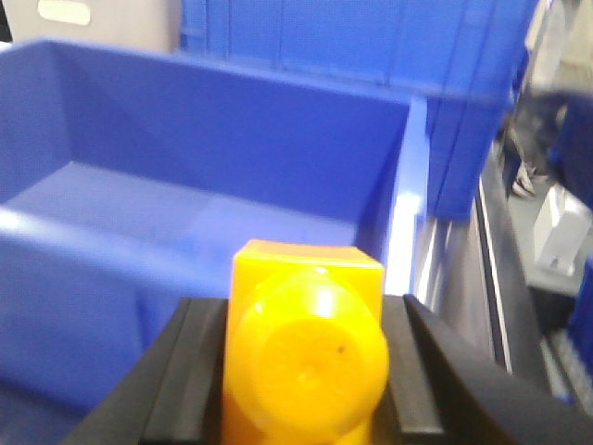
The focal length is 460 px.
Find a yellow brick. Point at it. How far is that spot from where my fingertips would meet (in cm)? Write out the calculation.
Where the fingertips would meet: pixel (295, 322), depth ≈ 12.0 cm
Yellow brick: pixel (306, 348), depth ≈ 7.7 cm
Forward = object depth - fingertip depth = 7.7 - 12.0 = -4.3 cm
Right of the fingertips ≈ 0.2 cm
Down from the fingertips ≈ -0.7 cm
Straight-line distance = √(forward² + right² + down²) = √((-4.3)² + 0.2² + (-0.7)²) = 4.4 cm
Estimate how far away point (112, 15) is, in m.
0.576
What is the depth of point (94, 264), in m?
0.240
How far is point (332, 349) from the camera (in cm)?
7.8
